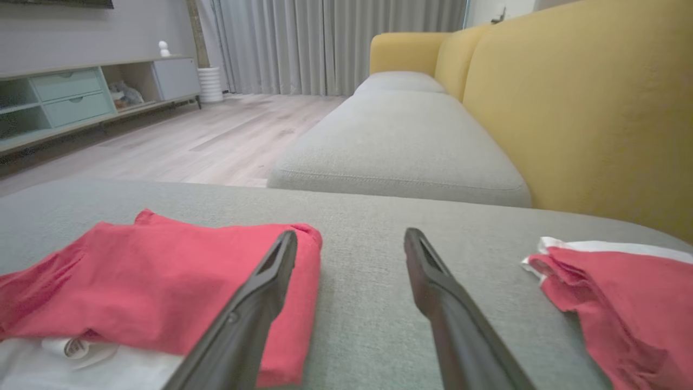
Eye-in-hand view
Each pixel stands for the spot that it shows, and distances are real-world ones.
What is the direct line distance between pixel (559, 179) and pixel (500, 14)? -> 1892 millimetres.
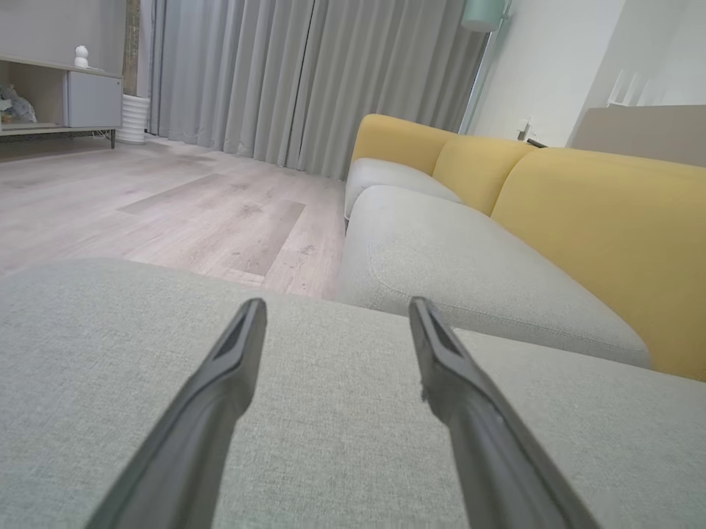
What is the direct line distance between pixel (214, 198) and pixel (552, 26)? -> 2193 millimetres.
